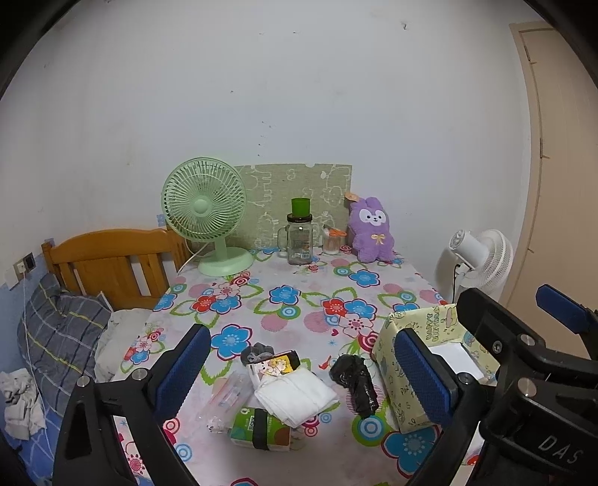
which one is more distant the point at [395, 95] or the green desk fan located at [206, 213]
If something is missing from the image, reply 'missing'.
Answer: The point at [395, 95] is further.
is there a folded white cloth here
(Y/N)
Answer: Y.
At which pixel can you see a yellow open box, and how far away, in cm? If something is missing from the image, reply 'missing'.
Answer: [391, 375], 27.2 centimeters
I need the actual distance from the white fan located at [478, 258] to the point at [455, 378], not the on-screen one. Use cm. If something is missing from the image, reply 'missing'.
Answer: Best guess: 87.6 centimeters.
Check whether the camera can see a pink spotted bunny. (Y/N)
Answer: N.
